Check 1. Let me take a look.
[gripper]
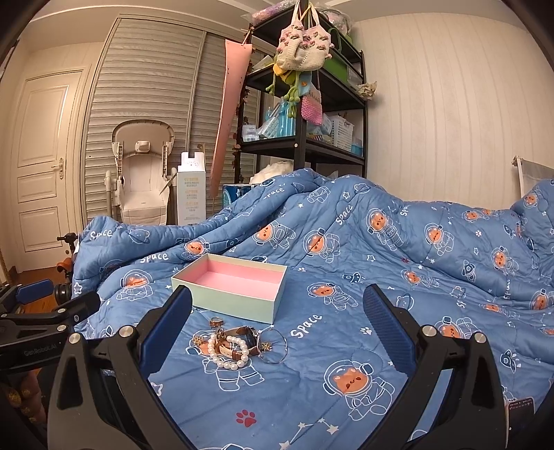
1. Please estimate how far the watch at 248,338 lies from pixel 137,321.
Approx. 18.8 centimetres.
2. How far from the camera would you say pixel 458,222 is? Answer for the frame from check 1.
Approx. 48.3 centimetres.
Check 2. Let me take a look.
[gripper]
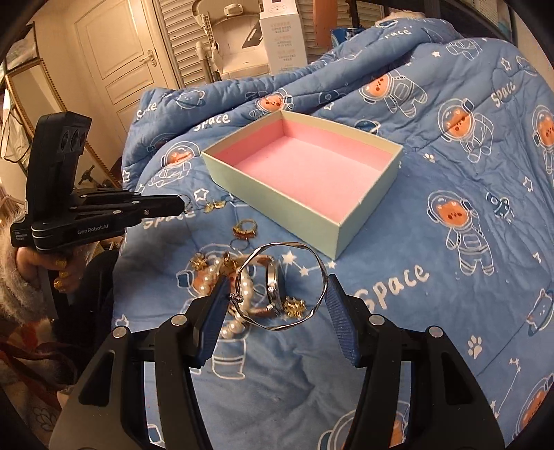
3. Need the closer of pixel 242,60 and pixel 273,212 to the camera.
Pixel 273,212.
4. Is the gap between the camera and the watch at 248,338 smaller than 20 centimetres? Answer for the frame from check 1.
No.
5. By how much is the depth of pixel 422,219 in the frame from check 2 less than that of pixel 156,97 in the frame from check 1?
106.1 centimetres.
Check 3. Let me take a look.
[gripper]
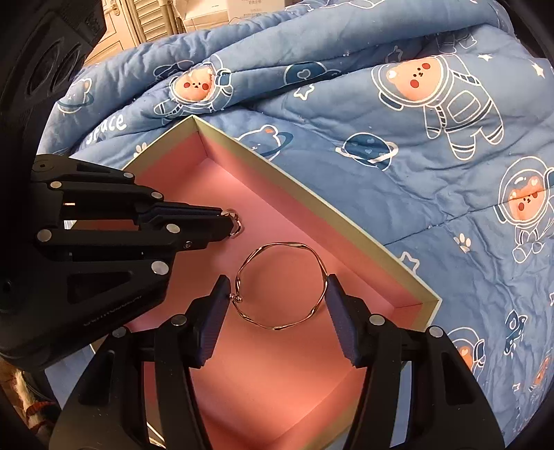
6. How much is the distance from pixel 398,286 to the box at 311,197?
Approx. 6.9 centimetres.
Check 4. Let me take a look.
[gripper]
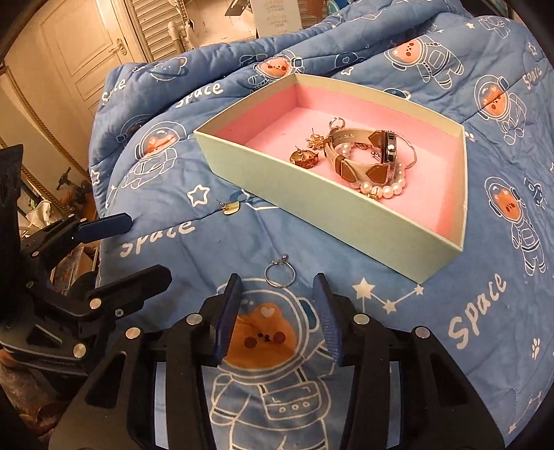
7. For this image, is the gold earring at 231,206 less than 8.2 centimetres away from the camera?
No.
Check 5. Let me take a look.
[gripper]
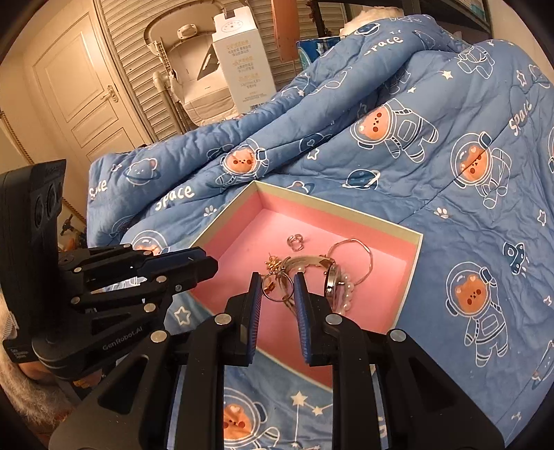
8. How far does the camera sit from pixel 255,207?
Approx. 27.3 centimetres.
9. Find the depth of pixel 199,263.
Approx. 14.6 centimetres.
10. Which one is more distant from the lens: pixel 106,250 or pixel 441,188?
Pixel 441,188.
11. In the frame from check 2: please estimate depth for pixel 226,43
Approx. 95.5 centimetres.
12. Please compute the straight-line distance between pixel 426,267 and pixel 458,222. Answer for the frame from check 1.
Approx. 18.4 centimetres.
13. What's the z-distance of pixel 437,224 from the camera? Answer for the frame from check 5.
Approx. 20.5 centimetres.
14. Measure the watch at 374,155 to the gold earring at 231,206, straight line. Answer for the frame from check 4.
Approx. 13.6 centimetres.
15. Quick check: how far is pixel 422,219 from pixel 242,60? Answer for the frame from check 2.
Approx. 131.9 centimetres.
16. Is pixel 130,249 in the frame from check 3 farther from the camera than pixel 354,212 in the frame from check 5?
No.
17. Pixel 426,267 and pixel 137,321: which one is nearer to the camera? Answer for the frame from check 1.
Pixel 137,321.
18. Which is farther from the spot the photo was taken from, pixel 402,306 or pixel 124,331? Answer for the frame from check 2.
Pixel 402,306.
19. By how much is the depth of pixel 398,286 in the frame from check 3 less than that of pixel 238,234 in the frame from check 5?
16.3 centimetres.
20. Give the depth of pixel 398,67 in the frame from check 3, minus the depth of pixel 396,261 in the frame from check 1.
-42.3 centimetres.
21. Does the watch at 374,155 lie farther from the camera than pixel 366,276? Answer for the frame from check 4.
Yes.
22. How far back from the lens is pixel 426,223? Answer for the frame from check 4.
Approx. 13.4 centimetres.
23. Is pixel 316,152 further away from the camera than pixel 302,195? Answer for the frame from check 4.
Yes.
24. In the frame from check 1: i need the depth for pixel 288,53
Approx. 68.0 centimetres.
